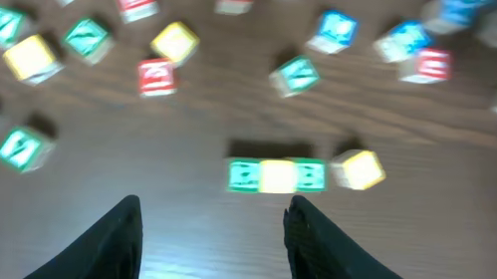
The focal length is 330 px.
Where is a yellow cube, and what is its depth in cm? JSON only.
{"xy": [279, 170], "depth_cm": 30.4}
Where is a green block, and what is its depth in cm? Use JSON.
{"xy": [243, 165], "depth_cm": 30.1}
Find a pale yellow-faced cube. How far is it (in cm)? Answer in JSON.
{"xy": [174, 44], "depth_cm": 30.8}
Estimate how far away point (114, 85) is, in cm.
32.5
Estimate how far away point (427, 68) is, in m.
0.336
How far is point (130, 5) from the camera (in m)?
0.306
